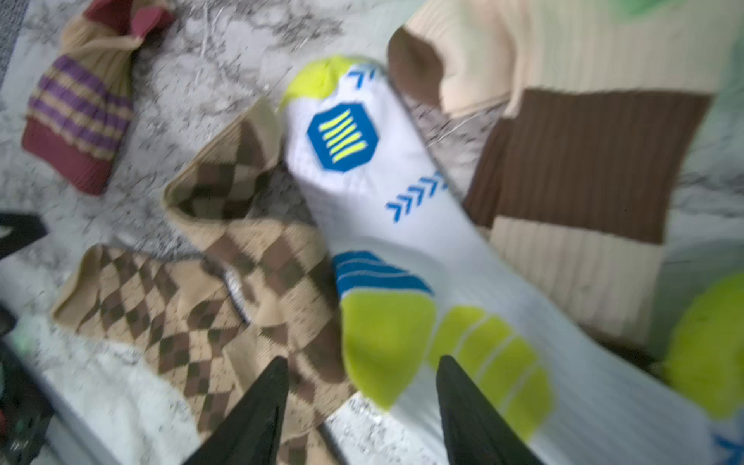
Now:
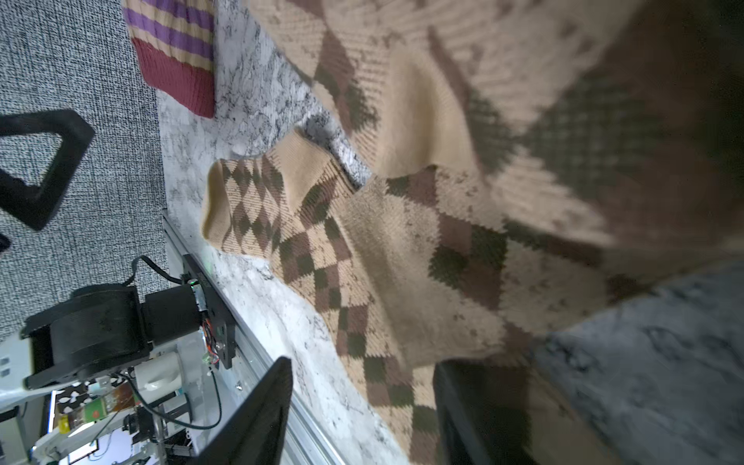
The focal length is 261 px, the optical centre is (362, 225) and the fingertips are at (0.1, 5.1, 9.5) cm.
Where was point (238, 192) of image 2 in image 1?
[116, 280]
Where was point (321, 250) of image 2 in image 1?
[199, 348]
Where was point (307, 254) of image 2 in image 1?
[186, 350]
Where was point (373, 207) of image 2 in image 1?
[250, 344]
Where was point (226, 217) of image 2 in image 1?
[91, 299]
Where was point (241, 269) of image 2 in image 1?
[90, 351]
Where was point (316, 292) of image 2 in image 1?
[187, 380]
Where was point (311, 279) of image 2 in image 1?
[184, 370]
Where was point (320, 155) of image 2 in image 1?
[215, 283]
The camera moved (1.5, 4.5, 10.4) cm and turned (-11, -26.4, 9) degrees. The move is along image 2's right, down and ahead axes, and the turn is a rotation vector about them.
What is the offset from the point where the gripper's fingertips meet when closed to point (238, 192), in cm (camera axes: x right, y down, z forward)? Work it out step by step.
Same point in image 1: (116, 280)
Lens distortion: small
With the camera's turn undone = (116, 280) rotated by (11, 26.4, -9) degrees = (290, 242)
Disparity in x = 290 - 238 = 52 px
Pixels from centre = 290 - 362 = -72 px
Depth = (focal length × move right - pixels from centre × move ahead) / disparity = (261 × 1.5 - (-72) × 10.4) / 52 = (391.5 - (-748.8)) / 52 = 1140.3 / 52 = 21.9 cm
Right of the camera ≈ -10.5 cm
Down from the camera ≈ -2.6 cm
From the fingertips = (right, down, depth) - fingertips = (-10.5, -2.6, 21.9) - (0.1, 5.1, 9.5) = (-10.6, -7.7, 12.4) cm
Between the fingers? no
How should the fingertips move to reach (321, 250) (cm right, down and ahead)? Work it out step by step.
Same point in image 1: (199, 348)
Lens distortion: small, but non-square pixels can throw off triangulation
Estimated depth ≈ 15.3 cm
Right of the camera ≈ -2.4 cm
Down from the camera ≈ 1.3 cm
From the fingertips = (right, down, depth) - fingertips = (-2.4, 1.3, 15.3) - (0.1, 5.1, 9.5) = (-2.5, -3.8, 5.8) cm
Between the fingers? no
